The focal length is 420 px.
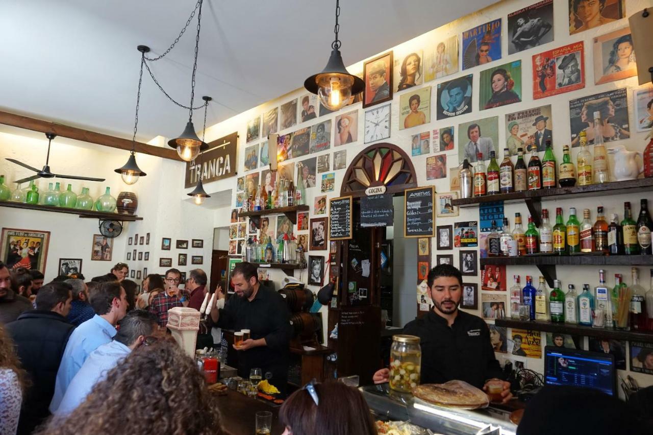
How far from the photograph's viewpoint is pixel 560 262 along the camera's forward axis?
9.55 feet

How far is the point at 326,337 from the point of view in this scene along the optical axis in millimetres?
4855

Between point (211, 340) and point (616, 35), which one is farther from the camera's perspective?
point (211, 340)

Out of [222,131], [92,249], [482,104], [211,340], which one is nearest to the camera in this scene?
[482,104]

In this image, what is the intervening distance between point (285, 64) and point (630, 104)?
3.35 metres

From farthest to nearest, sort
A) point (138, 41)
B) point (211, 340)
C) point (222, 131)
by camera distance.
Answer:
point (222, 131) → point (211, 340) → point (138, 41)

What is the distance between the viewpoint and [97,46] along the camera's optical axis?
4641 millimetres

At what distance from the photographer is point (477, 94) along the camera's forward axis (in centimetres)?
381

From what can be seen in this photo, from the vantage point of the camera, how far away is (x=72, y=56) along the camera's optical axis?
4.88 meters

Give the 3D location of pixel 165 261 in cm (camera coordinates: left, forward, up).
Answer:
(300, 784, -82)

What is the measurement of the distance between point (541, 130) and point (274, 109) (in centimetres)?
380

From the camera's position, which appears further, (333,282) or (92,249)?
(92,249)

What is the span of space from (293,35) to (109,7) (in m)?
1.69

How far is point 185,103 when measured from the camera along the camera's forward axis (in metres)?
6.16

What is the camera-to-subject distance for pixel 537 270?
10.7ft

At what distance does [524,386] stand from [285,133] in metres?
4.16

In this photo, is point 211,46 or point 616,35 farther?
point 211,46

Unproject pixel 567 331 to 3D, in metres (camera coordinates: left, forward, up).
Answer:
(-1.62, 2.85, -0.77)

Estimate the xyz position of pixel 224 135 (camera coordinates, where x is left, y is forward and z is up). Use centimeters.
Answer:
(173, 717, 140)

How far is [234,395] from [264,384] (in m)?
0.23

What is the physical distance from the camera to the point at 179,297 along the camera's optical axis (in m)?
5.43

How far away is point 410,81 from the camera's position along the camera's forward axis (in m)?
4.36

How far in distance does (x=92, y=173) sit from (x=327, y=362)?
6.95m
